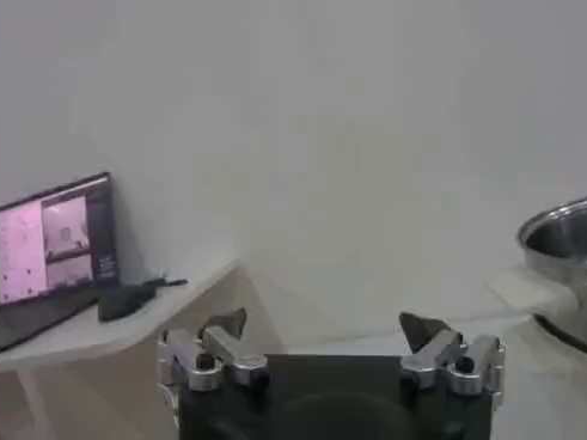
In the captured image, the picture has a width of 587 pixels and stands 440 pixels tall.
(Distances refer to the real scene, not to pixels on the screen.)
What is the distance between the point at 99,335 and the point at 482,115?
0.671 m

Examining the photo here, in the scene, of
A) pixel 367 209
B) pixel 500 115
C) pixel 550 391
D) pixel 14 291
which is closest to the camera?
pixel 550 391

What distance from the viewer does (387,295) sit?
744 millimetres

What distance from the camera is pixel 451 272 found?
70.1 centimetres

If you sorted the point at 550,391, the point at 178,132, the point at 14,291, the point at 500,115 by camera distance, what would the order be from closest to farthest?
1. the point at 550,391
2. the point at 500,115
3. the point at 178,132
4. the point at 14,291

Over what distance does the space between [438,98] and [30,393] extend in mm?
1198

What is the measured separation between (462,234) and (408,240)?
0.093 m

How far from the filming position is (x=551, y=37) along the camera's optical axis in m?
0.589

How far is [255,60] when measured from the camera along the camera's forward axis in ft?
2.467

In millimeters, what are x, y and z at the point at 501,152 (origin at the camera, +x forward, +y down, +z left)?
(642, -112, -346)

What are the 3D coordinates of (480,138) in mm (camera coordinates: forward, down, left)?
(649, -137, -313)

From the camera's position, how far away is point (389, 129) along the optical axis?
0.694 m

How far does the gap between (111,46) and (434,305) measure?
845mm

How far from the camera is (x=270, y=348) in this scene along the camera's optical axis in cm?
83.8

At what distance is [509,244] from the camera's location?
66.3 cm

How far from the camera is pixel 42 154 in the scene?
3.083 feet

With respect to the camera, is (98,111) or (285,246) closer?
(285,246)

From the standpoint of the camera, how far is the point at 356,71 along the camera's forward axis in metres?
0.696

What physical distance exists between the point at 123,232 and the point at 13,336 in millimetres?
310

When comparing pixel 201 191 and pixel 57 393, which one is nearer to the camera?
pixel 201 191

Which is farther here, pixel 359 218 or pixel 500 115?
pixel 359 218

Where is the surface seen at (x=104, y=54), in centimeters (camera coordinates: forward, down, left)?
(85.5, -35.6, 40.6)

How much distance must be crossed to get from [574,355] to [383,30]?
56.9 cm
